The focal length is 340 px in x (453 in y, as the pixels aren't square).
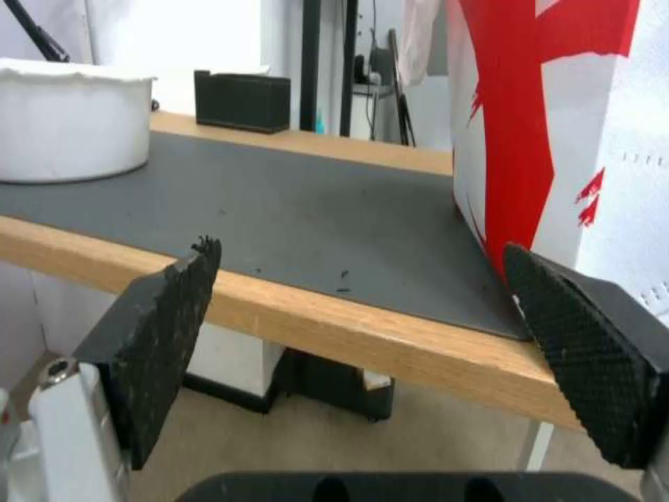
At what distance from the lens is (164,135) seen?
704 millimetres

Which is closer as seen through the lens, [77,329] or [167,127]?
[167,127]

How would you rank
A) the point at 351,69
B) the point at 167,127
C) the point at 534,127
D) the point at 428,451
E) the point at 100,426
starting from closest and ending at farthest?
1. the point at 100,426
2. the point at 534,127
3. the point at 167,127
4. the point at 428,451
5. the point at 351,69

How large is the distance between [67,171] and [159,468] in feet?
2.89

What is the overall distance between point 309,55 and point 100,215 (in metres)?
0.78

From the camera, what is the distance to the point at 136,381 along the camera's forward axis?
0.254ft

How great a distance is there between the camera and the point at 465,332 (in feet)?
0.85

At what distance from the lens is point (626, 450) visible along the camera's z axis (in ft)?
0.25

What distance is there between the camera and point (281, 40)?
3.356 feet

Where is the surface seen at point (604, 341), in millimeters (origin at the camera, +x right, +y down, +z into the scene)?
(64, 16, 80)

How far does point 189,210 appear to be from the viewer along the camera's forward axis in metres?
0.39

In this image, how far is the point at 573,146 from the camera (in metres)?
0.20

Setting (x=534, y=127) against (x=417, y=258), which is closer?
(x=534, y=127)

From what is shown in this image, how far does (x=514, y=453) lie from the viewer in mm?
1162

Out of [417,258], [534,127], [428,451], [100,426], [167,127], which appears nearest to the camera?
[100,426]

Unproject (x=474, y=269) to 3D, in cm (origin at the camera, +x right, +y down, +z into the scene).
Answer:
(13.7, 1.1, 33.4)

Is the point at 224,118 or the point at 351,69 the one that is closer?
the point at 224,118

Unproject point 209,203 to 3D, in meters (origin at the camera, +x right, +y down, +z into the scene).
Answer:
(-0.150, -0.045, 0.409)

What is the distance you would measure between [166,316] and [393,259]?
26.8cm

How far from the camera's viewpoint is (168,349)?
92 millimetres

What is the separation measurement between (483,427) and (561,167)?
122.6 cm

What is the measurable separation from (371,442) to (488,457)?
1.295 ft

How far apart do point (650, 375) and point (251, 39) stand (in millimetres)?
985
